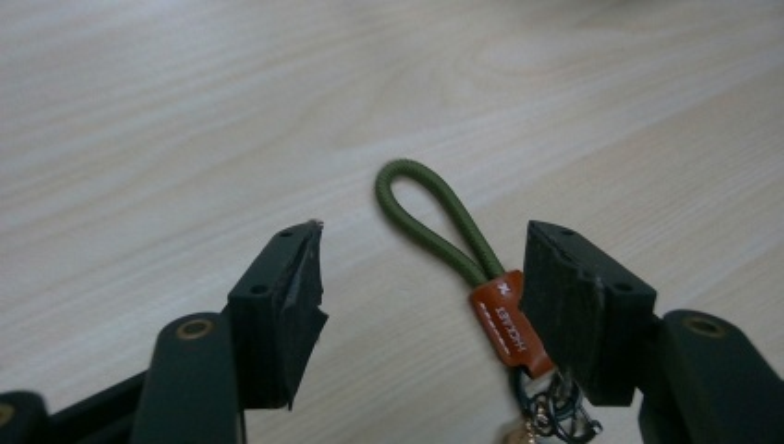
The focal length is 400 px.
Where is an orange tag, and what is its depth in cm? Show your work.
Location: (503, 324)
Endpoints: (493, 280), (523, 367)
Apparent size = sqrt((523 - 493)^2 + (367 - 280)^2) = 92 px
Actual size ≈ 3.4 cm
Distance = focal length * actual size / apparent size = 400 * 3.4 / 92 = 14.8 cm
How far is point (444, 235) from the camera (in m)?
0.17
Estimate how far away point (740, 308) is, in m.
0.18
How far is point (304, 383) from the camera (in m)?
0.14
